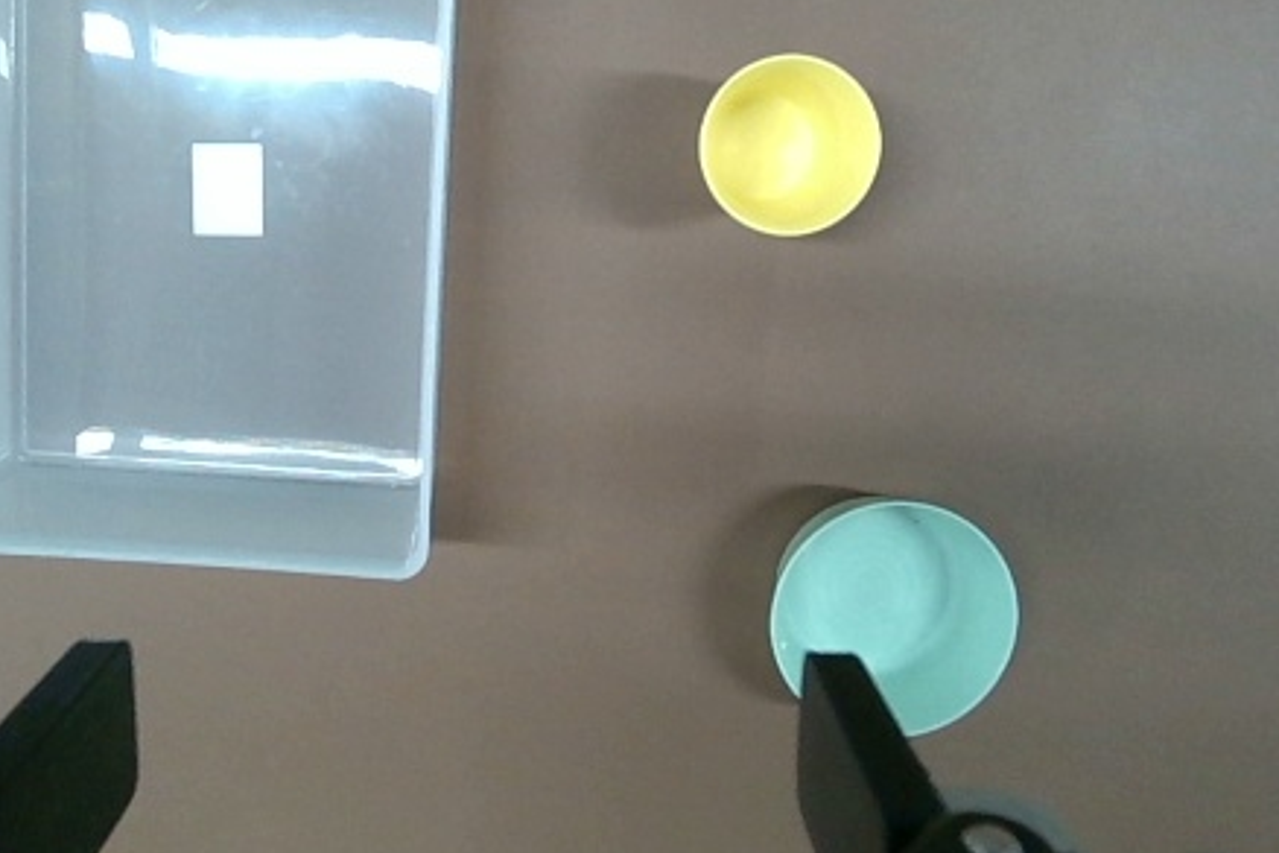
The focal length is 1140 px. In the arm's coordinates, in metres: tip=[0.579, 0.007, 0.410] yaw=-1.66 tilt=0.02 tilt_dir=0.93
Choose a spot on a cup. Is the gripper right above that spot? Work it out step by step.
Cup: pixel (792, 144)
Spot straight below the gripper: (536, 347)
Error right in the image: about 0.128 m
Error up in the image: about 0.099 m
Image right, in the arm's axes = (cos(yaw), sin(yaw)) = (cos(-1.66), sin(-1.66)) = (-0.089, -0.996)
Image up, in the arm's axes = (-sin(yaw), cos(yaw)) = (0.996, -0.089)
Move = error right * image right + error up * image up = 0.128 * (-0.089, -0.996) + 0.099 * (0.996, -0.089) = (0.087, -0.136) m
New position = tip + move = (0.579, 0.007) + (0.087, -0.136) = (0.666, -0.129) m
Length of the move = sqrt(0.087^2 + (-0.136)^2) = 0.161 m
Lined up (within 0.02 m)? 0.161 >= 0.02, so no
